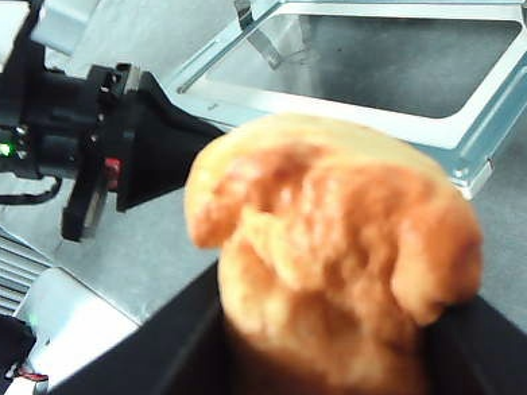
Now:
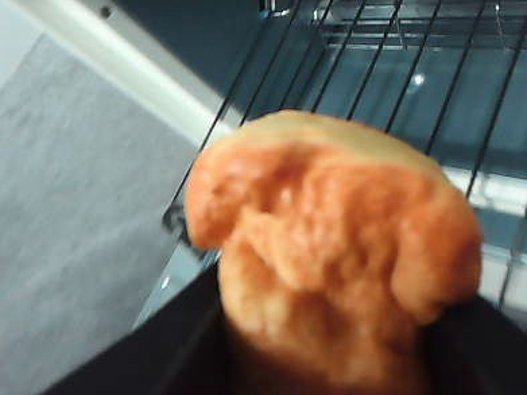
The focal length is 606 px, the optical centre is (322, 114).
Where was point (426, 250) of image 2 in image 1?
moved
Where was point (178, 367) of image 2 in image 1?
on the gripper
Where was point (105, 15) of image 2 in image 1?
out of view
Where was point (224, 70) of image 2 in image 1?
out of view
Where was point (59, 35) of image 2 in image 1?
out of view
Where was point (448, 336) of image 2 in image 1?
on the gripper
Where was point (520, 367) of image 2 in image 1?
on the gripper
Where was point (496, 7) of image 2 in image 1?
out of view
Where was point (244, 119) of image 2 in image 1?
out of view
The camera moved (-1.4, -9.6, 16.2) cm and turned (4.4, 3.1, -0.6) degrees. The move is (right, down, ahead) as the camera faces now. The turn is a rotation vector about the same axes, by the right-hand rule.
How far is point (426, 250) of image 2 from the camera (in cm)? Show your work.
Same point in image 1: it moved, so can't triangulate
Depth ≈ 8.4 cm
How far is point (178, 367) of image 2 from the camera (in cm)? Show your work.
Same point in image 1: it moves with the camera, so can't triangulate
Depth ≈ 7.8 cm
